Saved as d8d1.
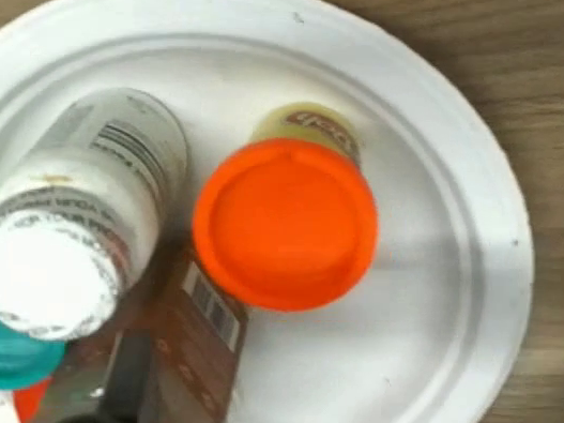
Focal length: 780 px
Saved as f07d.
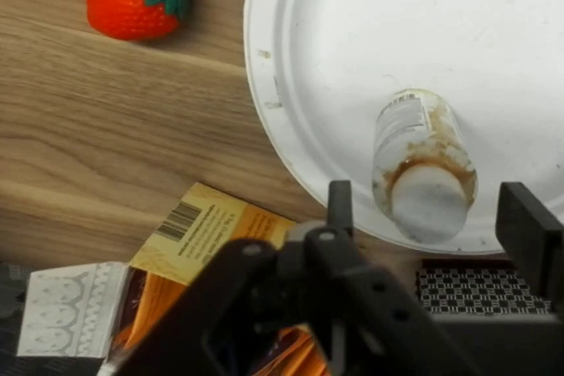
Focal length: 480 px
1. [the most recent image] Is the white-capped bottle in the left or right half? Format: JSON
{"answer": "right"}
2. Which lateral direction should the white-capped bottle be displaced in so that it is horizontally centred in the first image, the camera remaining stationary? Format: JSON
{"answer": "right"}
